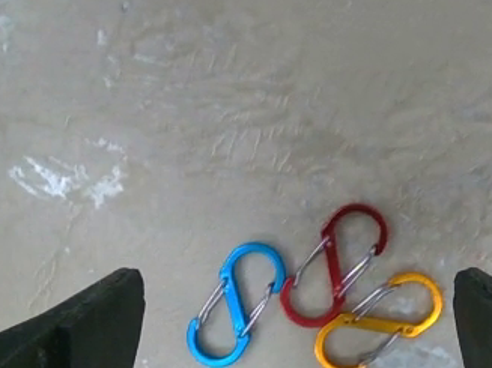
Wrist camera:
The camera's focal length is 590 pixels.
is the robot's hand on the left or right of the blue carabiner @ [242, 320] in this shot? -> Right
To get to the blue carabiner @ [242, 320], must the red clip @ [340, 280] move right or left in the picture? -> Left
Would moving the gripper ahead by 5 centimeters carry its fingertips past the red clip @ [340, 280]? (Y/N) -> Y
